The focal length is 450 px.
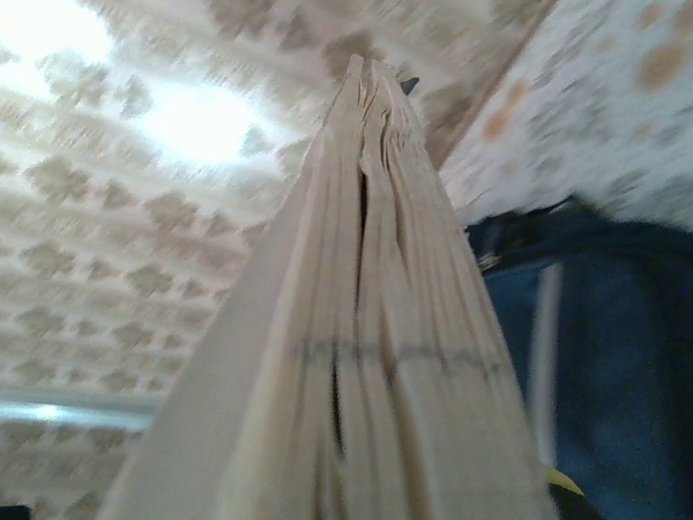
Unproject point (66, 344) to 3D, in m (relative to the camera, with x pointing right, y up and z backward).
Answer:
(-0.477, -0.145, -0.773)

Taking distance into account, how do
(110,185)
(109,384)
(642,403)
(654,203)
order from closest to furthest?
(642,403) < (654,203) < (110,185) < (109,384)

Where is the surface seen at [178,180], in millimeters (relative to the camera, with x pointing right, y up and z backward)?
(-219, 103, -592)

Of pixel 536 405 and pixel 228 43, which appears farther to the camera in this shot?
pixel 228 43

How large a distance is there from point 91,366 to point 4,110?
0.488 meters

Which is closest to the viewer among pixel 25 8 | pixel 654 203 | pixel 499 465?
pixel 499 465

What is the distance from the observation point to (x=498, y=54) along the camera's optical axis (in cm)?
53.7

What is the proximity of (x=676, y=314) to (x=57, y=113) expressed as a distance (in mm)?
604

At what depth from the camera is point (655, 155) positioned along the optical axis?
1.093 ft

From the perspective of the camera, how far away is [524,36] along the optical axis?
511mm

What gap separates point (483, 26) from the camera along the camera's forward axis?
0.511 m

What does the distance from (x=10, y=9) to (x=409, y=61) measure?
406 mm

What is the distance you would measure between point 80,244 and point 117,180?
12.6cm

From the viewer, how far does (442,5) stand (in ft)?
1.608

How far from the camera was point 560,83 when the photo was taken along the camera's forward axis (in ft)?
1.438

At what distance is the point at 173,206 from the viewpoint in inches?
24.30

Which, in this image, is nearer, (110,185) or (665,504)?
(665,504)

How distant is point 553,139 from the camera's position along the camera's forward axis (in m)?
0.428

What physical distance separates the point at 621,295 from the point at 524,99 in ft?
0.999

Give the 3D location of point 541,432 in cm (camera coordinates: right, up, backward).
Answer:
(10.5, -9.3, -23.8)

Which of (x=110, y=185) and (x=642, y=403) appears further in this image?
(x=110, y=185)

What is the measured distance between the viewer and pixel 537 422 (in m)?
0.242

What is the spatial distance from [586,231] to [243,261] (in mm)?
514
